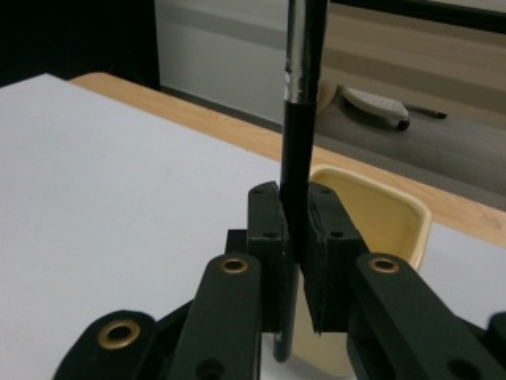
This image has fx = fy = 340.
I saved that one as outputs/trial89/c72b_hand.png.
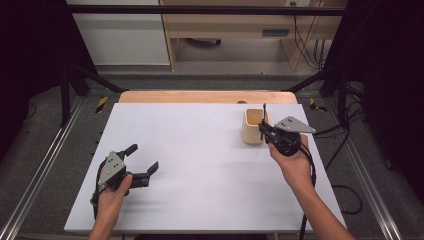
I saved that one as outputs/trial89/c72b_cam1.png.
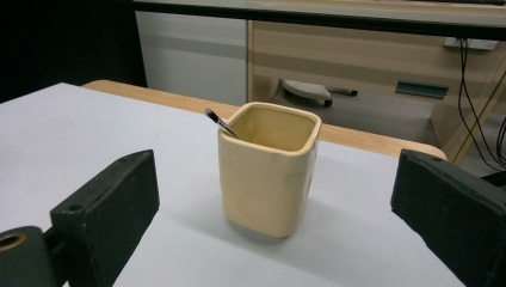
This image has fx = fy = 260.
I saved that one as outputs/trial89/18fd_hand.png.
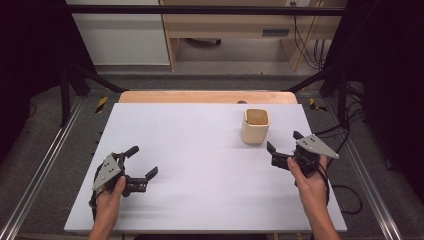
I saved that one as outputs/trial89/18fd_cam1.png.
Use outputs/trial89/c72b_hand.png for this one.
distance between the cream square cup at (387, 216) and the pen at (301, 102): 169 millimetres
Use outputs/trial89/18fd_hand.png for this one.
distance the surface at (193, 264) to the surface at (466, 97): 1420 millimetres
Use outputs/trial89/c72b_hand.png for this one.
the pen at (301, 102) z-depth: 80 millimetres
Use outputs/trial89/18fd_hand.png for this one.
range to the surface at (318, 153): 388 millimetres
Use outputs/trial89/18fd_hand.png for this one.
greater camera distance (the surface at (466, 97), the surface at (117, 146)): the surface at (466, 97)
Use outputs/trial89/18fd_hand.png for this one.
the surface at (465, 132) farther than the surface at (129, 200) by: 1185 millimetres
